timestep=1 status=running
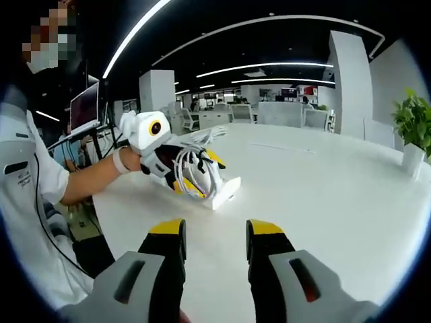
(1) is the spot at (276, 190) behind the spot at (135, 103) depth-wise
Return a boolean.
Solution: False
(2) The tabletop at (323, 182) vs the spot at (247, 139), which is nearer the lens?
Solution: The tabletop at (323, 182).
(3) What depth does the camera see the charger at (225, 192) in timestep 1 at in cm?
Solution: 25.0 centimeters.
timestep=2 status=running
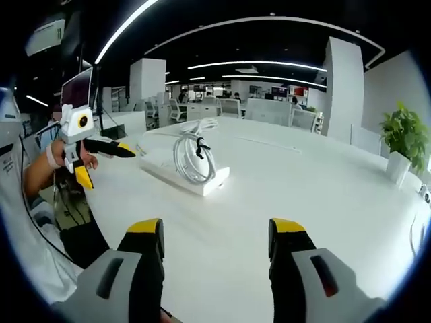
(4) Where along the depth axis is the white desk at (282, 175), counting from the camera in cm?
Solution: 31.6 centimeters.
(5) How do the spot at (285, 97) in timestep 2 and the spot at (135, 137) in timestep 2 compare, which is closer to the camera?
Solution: The spot at (135, 137) in timestep 2.
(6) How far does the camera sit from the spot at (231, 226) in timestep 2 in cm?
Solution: 18.2 centimeters.
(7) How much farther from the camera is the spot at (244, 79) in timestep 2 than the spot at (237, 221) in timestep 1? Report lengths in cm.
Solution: 439.6 centimeters.
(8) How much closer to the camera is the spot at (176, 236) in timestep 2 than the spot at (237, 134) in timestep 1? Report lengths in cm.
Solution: 59.9 centimeters.
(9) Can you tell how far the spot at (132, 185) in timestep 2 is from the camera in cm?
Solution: 25.6 centimeters.
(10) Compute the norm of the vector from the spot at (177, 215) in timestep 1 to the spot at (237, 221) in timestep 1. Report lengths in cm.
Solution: 9.8 centimeters.
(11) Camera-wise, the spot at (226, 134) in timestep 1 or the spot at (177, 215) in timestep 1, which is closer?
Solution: The spot at (177, 215) in timestep 1.
